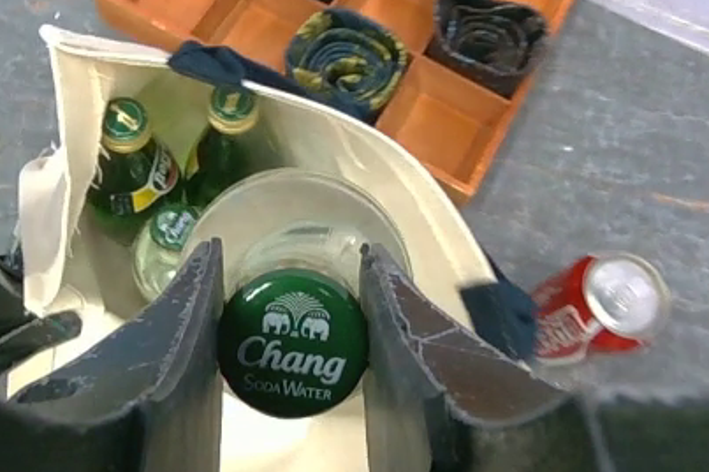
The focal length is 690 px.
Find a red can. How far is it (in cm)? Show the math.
Position in the image: (606, 303)
Edge pixels: (586, 256), (607, 348)
Span in the image = √((607 - 586)² + (348 - 256)²) = 94 px
Actual span ≈ 5.9 cm
Distance from the camera = focal length · actual span / span in the image = 690 · 5.9 / 94 = 43.3 cm
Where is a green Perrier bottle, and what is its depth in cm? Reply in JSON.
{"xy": [222, 159], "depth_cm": 41.1}
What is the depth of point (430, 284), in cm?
32.0
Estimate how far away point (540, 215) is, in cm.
56.5
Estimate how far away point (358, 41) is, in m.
0.56
